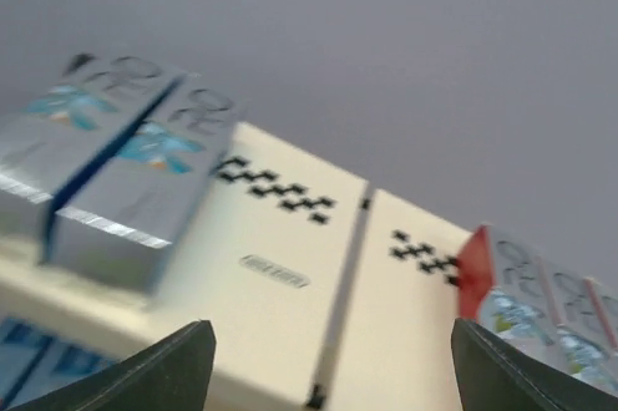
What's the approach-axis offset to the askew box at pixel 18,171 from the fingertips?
9.0 centimetres
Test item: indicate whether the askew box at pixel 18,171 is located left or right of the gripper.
left
